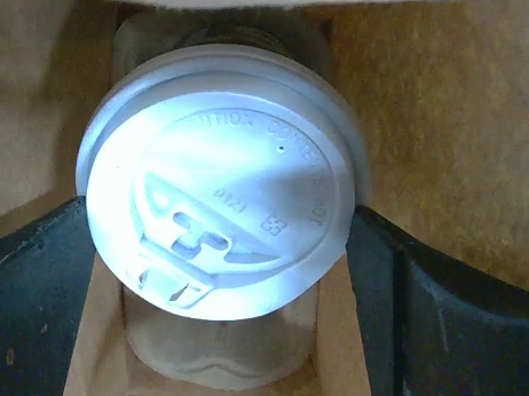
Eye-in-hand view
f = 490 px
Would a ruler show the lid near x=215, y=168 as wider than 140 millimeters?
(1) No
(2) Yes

1

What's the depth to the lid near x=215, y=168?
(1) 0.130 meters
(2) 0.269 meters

1

